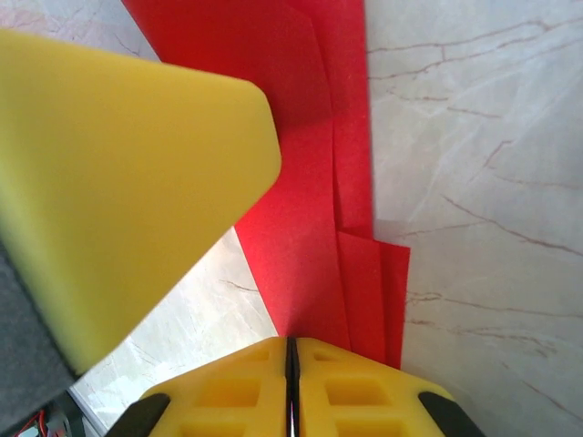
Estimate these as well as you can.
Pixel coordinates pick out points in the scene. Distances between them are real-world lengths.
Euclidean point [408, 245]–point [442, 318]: 1.5 cm
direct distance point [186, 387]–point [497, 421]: 5.7 cm
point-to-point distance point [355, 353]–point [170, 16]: 9.1 cm
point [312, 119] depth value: 7.1 cm
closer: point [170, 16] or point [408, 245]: Point [408, 245]
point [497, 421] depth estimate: 6.4 cm
